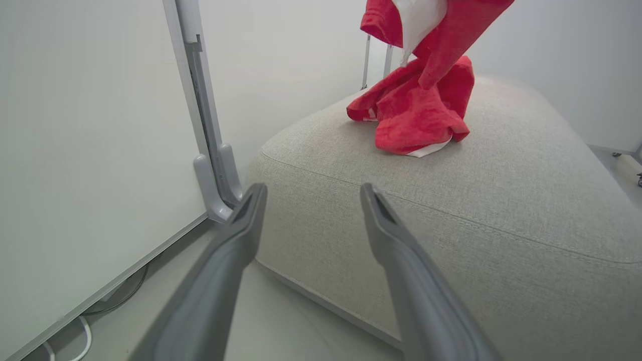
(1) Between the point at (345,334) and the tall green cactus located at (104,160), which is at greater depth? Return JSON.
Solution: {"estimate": null}
(2) Does this frame include the seat? Return JSON.
Solution: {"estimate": true}
